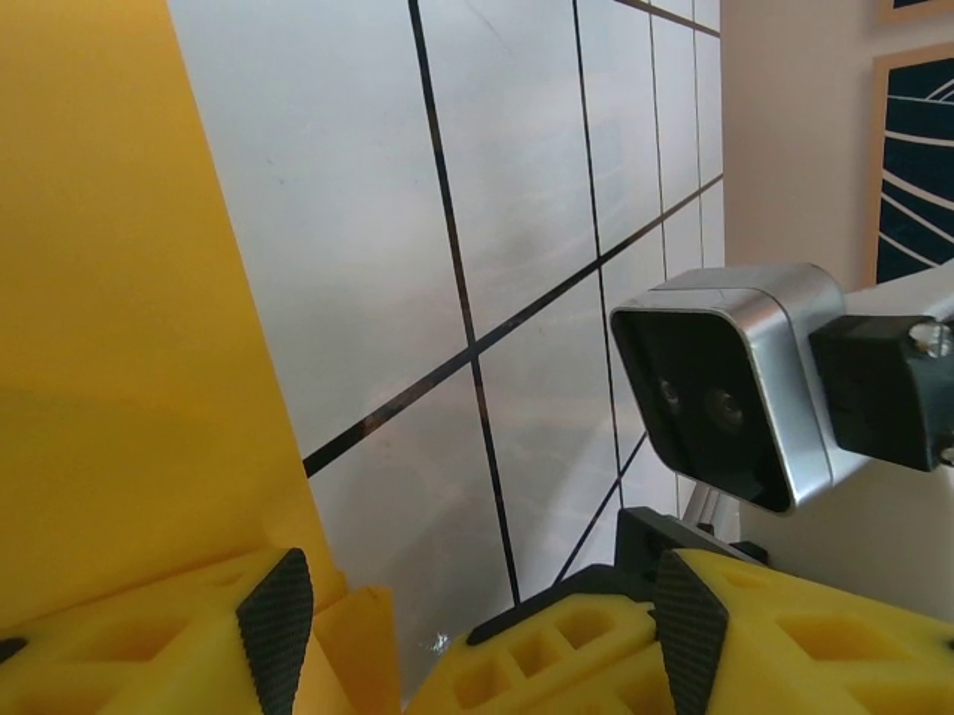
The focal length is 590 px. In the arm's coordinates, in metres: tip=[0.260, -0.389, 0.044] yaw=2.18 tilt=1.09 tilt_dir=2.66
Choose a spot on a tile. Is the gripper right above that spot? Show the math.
Tile: at (322, 155)
Going straight down, the gripper lands at: (320, 537)
Offset right in the picture ≈ 0.002 m
Offset up in the picture ≈ 0.072 m
Picture right, in the arm's axes = (cos(yaw), sin(yaw)) = (cos(2.18), sin(2.18)) = (-0.572, 0.820)
Picture up, in the arm's axes = (-sin(yaw), cos(yaw)) = (-0.820, -0.572)
Move = offset right × picture right + offset up × picture up = 0.002 × (-0.572, 0.820) + 0.072 × (-0.820, -0.572) = (-0.060, -0.040) m
Target = tip + move = (0.260, -0.389) + (-0.060, -0.040) = (0.200, -0.429) m
Distance to move = √((-0.060)² + (-0.040)²) = 0.072 m
Lined up (within 0.02 m)? 0.072 ≥ 0.02, so no
